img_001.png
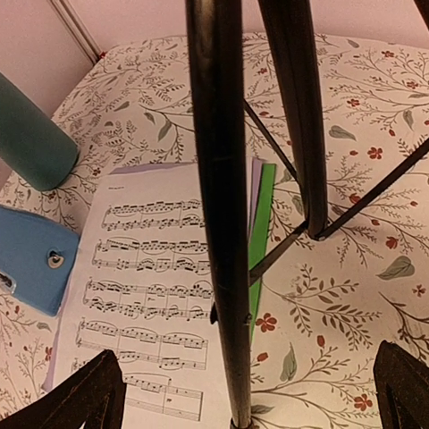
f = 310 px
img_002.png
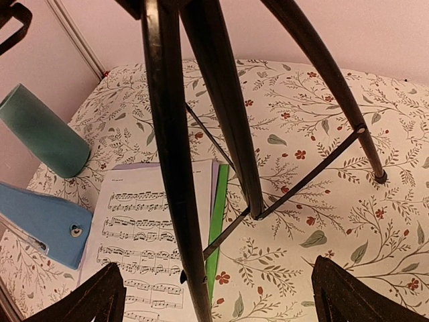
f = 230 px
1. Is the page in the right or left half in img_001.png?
Left.
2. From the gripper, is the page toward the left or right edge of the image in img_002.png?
Left.
